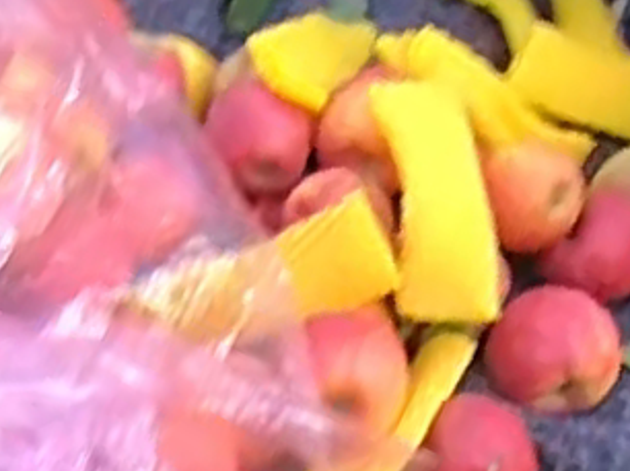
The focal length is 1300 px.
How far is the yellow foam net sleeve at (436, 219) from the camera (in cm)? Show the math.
Edge pixels: (422, 82), (454, 328)
Real size ≈ 15.4 cm
Apparent size = √((454 - 422)² + (328 - 82)²) = 248 px
Distance = focal length × real size / apparent size = 1300 × 15.4 / 248 = 80.7 cm
